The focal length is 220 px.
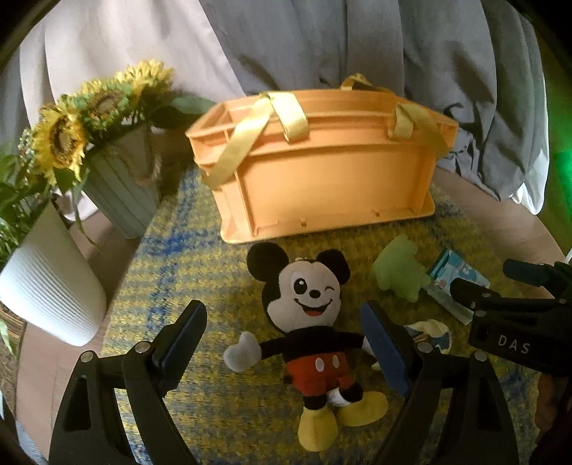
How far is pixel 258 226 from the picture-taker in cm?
25.4

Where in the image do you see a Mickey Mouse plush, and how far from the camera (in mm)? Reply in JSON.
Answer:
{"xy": [315, 322], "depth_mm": 143}

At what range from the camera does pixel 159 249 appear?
0.268 metres

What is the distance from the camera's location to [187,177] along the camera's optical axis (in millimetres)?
364

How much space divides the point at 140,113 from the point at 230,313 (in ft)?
1.046

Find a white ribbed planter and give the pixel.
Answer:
(46, 283)

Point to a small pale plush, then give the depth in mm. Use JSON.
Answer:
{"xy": [429, 332], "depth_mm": 132}

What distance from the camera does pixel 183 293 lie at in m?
0.216

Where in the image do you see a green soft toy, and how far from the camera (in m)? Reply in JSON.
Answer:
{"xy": [399, 272], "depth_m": 0.166}

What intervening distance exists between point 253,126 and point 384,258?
15.1 centimetres

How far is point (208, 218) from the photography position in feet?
0.992

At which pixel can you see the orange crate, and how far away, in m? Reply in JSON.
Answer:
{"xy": [321, 179], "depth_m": 0.217}

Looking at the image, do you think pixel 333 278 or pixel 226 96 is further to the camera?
pixel 226 96

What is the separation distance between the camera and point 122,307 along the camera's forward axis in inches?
8.03

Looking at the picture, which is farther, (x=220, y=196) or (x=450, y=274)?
(x=220, y=196)

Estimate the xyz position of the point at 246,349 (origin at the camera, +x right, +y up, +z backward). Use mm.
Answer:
(-22, -65, -122)

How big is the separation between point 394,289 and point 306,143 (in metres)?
0.153

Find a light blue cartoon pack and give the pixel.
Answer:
(454,275)

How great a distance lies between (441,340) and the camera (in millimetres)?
121

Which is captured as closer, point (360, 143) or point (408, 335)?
point (408, 335)

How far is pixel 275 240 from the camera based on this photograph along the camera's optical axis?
0.256 metres

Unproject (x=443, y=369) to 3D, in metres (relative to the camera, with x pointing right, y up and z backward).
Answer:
(0.056, -0.045, -0.052)

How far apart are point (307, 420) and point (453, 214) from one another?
0.327m
